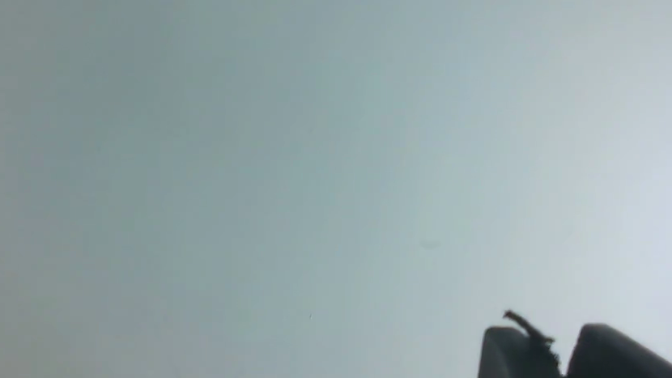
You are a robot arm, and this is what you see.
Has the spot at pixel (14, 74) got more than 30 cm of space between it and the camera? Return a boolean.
true

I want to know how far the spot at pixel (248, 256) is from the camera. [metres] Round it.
0.73 m

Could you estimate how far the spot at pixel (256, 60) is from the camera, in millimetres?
705 mm

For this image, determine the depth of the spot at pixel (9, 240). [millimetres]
674 mm

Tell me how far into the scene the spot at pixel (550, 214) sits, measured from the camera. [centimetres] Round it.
79 cm

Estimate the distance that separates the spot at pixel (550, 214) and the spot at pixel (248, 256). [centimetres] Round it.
32 cm

